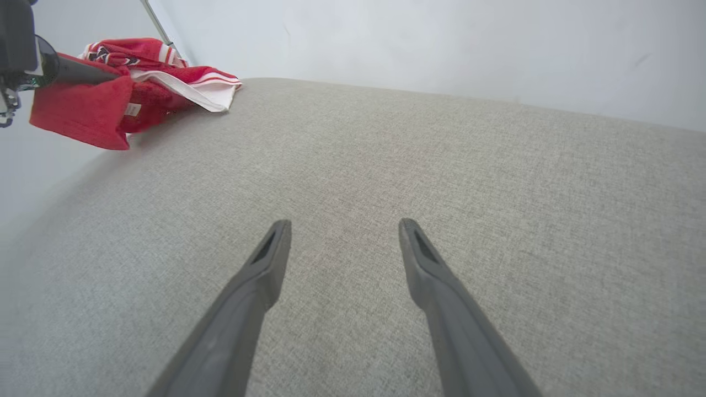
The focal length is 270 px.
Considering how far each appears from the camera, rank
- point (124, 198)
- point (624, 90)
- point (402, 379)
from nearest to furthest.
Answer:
point (402, 379)
point (124, 198)
point (624, 90)

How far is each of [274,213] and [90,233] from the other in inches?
7.10

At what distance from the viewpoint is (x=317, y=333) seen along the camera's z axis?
4.95 inches

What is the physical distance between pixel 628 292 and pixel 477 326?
10.1 cm

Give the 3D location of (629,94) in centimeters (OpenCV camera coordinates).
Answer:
(33.4, -12.5, 30.9)

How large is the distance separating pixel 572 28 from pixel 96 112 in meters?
0.55

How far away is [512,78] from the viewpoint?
1.232 feet

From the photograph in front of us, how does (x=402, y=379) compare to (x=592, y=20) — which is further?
(x=592, y=20)

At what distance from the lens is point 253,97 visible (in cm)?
37.7

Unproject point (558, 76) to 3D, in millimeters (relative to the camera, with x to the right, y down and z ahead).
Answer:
(269, -159, 342)

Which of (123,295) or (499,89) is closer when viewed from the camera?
(123,295)

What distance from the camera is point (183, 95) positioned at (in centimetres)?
34.9

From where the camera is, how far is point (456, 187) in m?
0.17

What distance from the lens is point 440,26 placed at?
38.5cm

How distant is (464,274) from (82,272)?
0.27m

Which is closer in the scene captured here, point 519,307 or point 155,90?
point 519,307

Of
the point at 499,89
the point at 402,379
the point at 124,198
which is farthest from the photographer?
the point at 499,89

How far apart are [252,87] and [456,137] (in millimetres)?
339

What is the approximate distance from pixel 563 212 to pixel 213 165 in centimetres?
27.1

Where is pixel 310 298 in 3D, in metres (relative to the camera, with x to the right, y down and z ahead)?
(-0.021, 0.051, 0.138)

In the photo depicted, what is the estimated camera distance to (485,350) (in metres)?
0.06

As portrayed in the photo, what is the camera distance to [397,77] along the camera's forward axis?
1.564 feet

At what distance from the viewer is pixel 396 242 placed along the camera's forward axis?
15.1 cm
